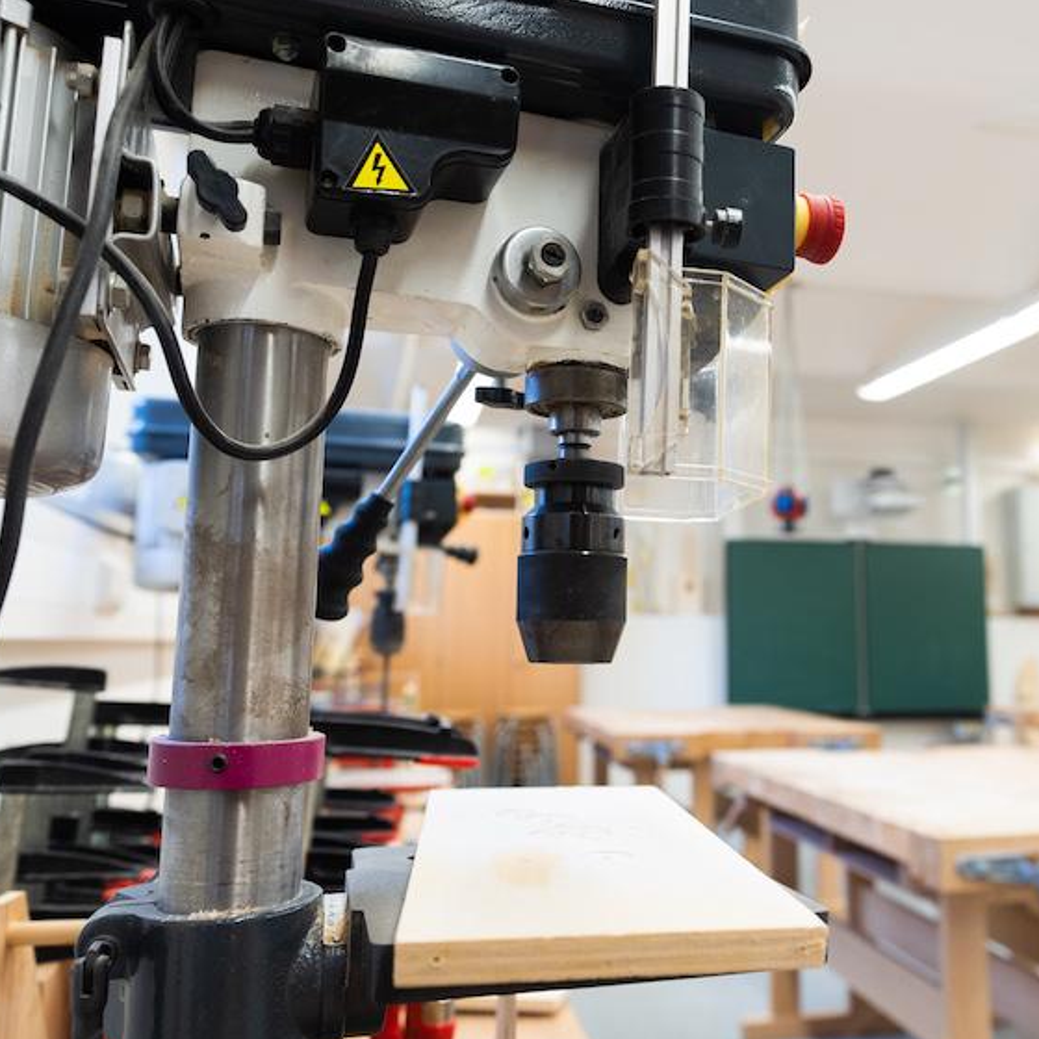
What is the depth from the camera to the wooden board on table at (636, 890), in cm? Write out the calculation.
Edge pixels: (394, 936), (826, 925)
Real size across the line of sight: about 22.0 cm
Size in the image = sqrt((826 - 394)^2 + (936 - 925)^2) = 432 px
Focal length: about 970 px
Distance from the camera = focal length * real size / size in the image = 970 * 22.0 / 432 = 49.4 cm
